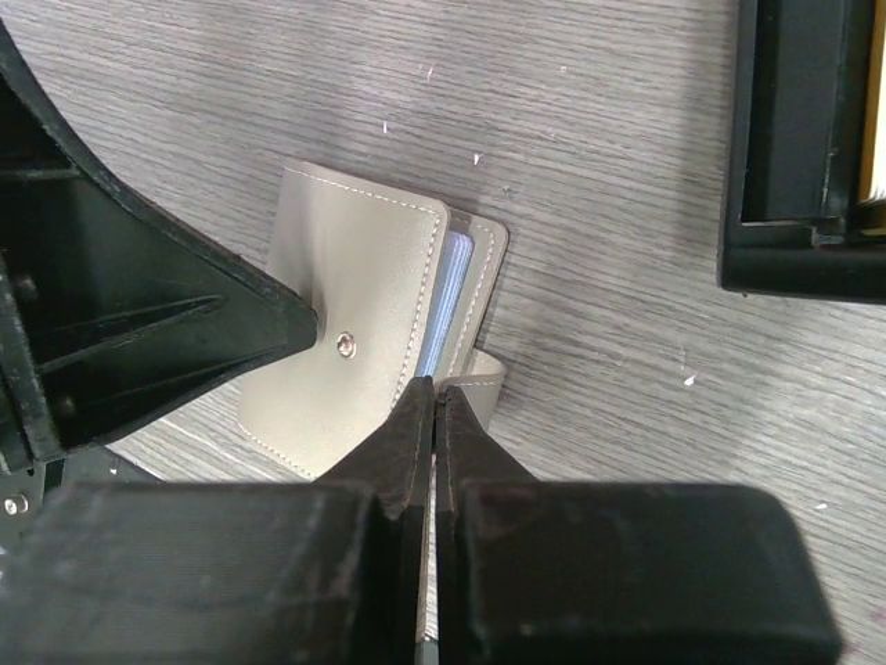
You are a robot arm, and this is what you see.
Along the approach vector, what's the offset from the TCP to the card holder at (x=355, y=243)?
Answer:
5.0 cm.
Does the hand's line of travel pass the card holder at (x=355, y=243) at a distance of 1 cm or less? Return a boolean.
Answer:
False
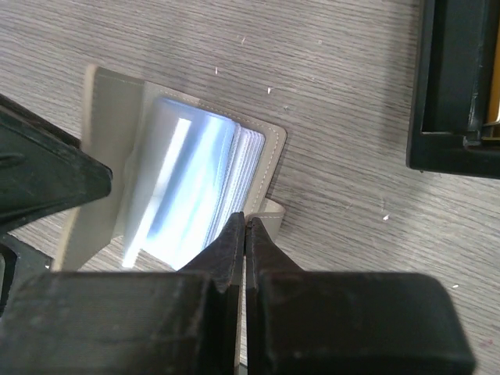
Along the approach vector, what's the offset from the TCP to the card holder at (x=119, y=101)?
Answer:
5.7 cm.
Does the hand's line of travel pass the card holder at (x=119, y=101) at a distance of 4 cm or less? Return a boolean.
Answer:
False
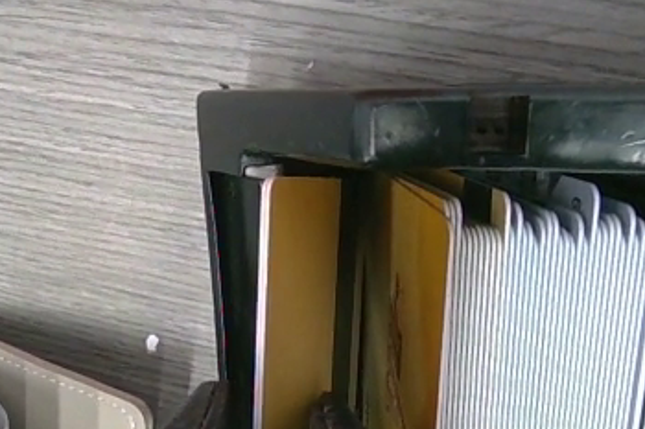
Along the approach vector, what's the offset from the TCP to the card holder at (x=74, y=426)?
Answer:
2.9 cm.
